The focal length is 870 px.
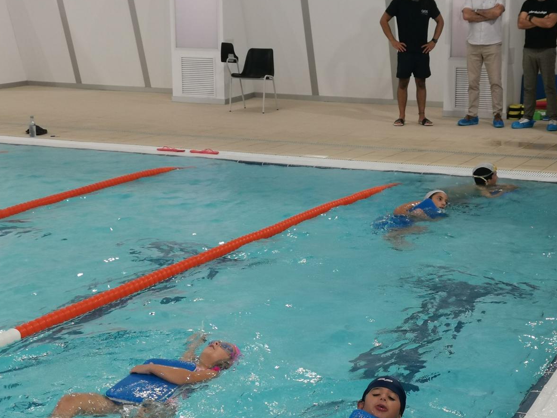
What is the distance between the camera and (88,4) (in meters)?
14.2

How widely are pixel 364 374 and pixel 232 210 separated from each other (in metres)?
3.07

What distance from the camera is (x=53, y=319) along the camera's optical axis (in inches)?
180

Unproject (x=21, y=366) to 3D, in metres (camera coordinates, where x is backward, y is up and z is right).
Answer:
(-4.06, -0.72, -1.18)

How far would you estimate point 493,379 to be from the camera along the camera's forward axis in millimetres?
3807

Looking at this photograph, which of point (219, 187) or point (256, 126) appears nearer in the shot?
point (219, 187)

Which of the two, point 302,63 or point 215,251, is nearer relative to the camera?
point 215,251

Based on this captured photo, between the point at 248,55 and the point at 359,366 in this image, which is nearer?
the point at 359,366

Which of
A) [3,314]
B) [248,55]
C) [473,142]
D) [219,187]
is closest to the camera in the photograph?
[3,314]

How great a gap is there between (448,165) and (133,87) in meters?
7.79

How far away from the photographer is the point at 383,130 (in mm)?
9990

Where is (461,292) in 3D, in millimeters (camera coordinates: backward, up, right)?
(-4874, -472, 1045)

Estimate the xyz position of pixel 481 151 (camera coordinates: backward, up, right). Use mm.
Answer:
(-8448, 568, 1989)

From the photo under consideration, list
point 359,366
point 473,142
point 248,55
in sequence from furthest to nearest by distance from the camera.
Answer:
1. point 248,55
2. point 473,142
3. point 359,366

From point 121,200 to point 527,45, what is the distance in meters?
5.16

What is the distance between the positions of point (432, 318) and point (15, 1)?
12.1 meters

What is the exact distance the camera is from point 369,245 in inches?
229

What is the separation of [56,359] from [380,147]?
5.32 metres

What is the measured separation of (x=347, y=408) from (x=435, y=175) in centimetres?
423

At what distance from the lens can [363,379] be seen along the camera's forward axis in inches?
151

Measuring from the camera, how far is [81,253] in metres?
5.83

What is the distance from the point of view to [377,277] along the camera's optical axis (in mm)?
5194

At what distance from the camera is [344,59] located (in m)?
12.3
